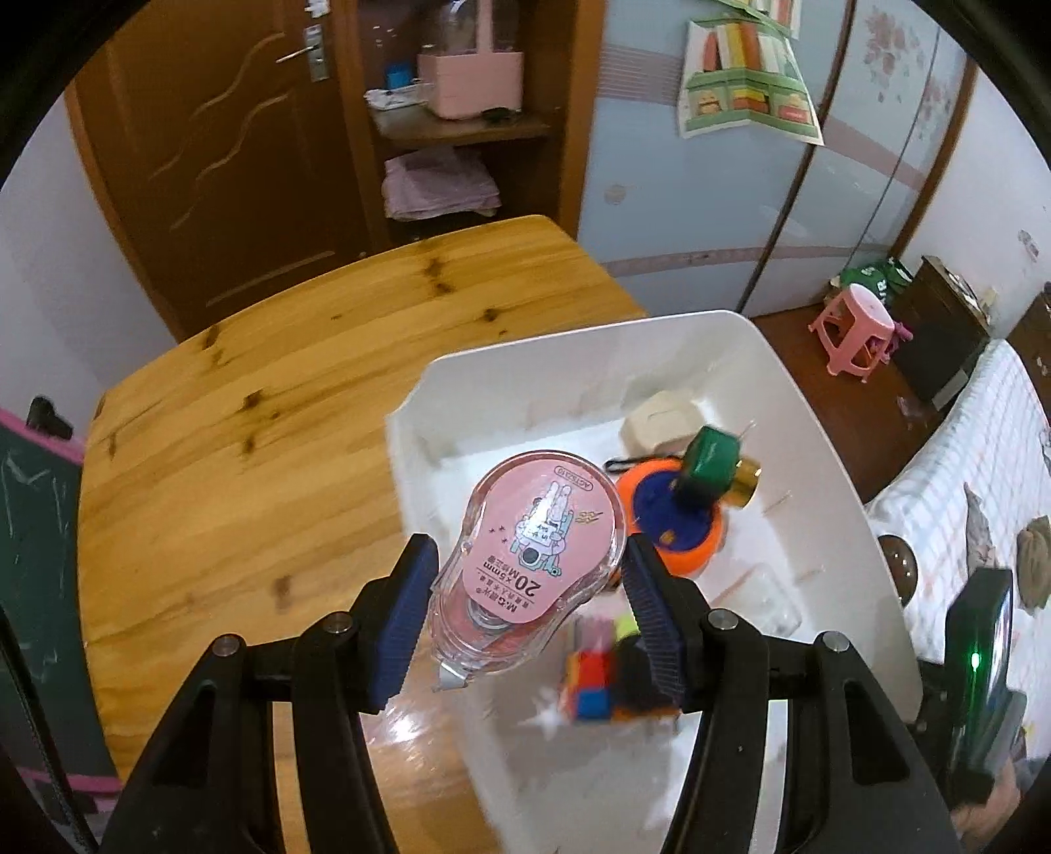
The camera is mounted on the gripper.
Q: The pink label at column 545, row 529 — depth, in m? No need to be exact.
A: Roughly 0.11 meters.
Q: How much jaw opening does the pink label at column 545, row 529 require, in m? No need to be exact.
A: About 0.05 meters, judging by the image.
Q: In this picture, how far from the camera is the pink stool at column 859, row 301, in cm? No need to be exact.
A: Approximately 106 centimeters.
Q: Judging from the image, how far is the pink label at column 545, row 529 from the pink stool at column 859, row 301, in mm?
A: Just about 1654 millimeters.
